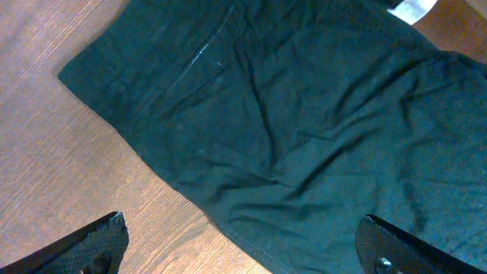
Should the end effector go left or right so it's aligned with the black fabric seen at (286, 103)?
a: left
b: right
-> b
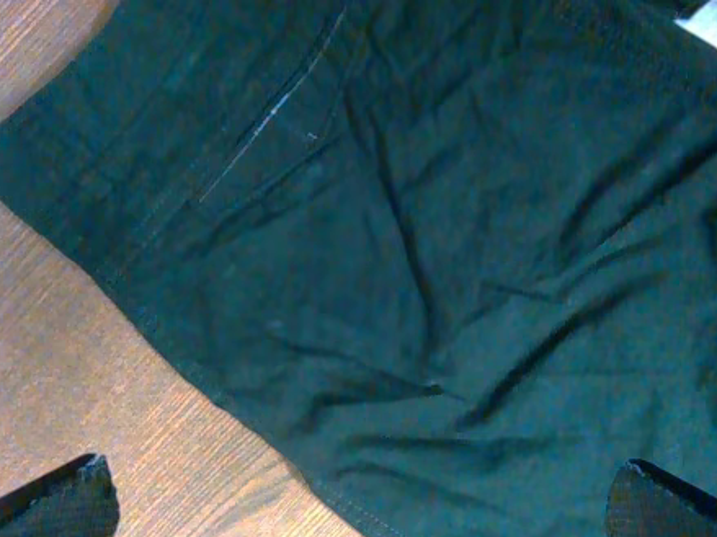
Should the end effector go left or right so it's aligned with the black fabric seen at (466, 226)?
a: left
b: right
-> b
